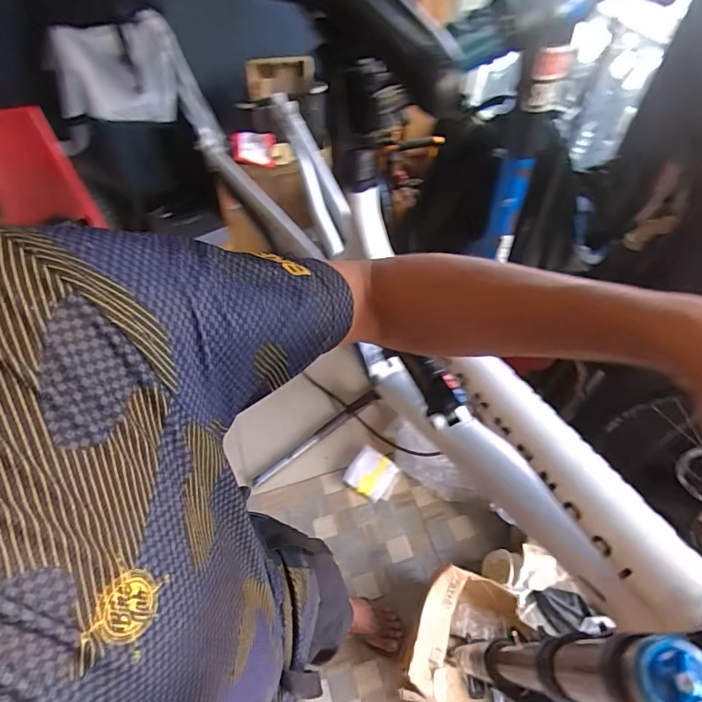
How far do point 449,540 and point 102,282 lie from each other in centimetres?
142.3

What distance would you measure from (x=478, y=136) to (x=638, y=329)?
1.501 metres

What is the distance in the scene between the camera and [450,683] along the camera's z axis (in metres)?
1.196

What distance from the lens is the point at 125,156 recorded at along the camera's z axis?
170.2 cm

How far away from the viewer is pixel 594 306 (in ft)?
0.852

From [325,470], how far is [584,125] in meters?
1.846

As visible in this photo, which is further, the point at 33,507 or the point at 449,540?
the point at 449,540

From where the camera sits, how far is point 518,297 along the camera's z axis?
0.296 metres

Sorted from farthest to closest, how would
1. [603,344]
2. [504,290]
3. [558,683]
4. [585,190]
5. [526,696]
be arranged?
[585,190], [526,696], [558,683], [504,290], [603,344]

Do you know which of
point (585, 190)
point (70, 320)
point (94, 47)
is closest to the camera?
point (70, 320)

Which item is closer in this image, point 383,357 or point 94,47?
point 383,357

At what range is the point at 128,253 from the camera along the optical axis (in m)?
0.239

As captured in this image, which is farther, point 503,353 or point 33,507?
point 503,353

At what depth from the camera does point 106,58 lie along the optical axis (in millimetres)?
1429

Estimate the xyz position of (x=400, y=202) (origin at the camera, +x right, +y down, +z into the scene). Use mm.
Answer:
(190, -574, 1781)

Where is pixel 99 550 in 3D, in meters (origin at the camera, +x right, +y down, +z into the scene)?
(-0.107, 0.085, 0.197)

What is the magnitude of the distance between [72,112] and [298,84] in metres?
0.778

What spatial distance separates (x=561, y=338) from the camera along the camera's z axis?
0.287m

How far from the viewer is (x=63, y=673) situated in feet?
0.601

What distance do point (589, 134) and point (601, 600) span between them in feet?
7.293

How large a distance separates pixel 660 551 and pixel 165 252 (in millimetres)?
390

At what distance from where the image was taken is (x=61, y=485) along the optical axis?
19.0 cm

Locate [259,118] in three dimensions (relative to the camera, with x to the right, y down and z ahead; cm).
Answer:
(-30.9, -78.9, 156.5)
